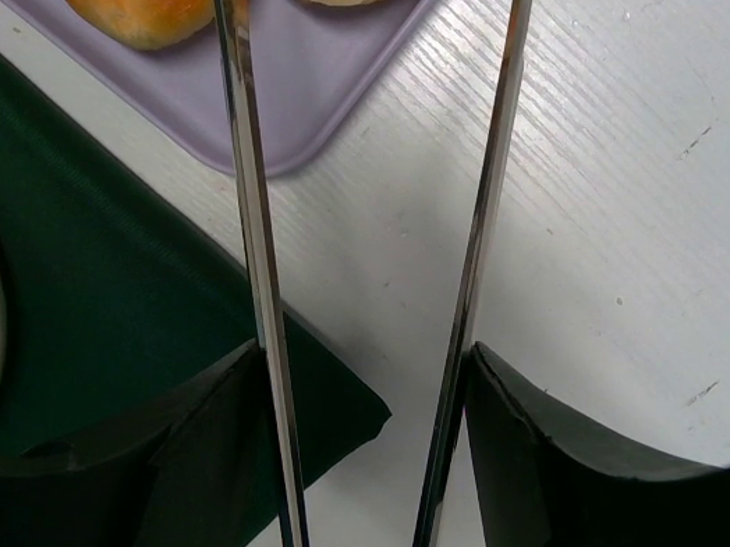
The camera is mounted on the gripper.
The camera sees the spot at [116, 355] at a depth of 233 millimetres.
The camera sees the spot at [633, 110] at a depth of 199 millimetres.
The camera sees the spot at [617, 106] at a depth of 199 millimetres.
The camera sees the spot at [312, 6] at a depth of 200 millimetres.
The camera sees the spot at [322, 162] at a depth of 216 millimetres.
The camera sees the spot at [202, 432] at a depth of 96 millimetres.
